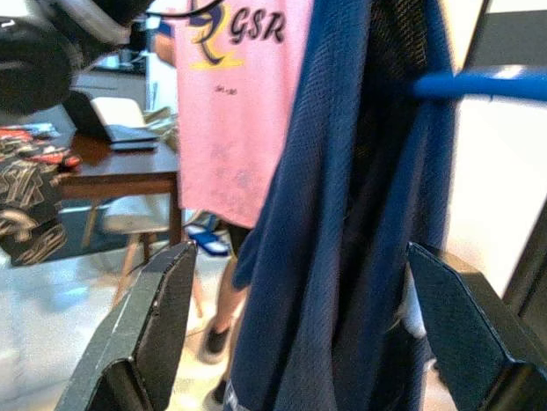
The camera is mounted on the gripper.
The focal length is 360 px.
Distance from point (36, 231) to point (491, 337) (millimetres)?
~956 mm
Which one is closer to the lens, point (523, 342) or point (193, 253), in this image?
Point (523, 342)
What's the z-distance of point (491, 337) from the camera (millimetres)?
~71 mm
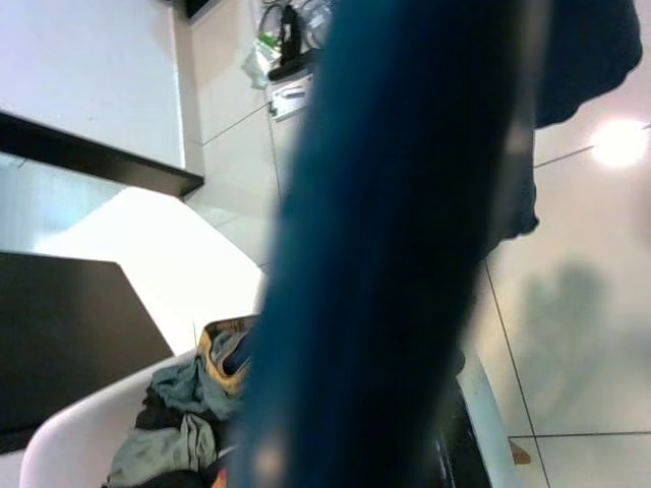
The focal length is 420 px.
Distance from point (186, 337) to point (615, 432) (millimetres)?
~1097 mm
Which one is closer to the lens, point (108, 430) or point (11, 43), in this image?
Point (108, 430)
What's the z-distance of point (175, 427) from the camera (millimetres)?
~474 mm
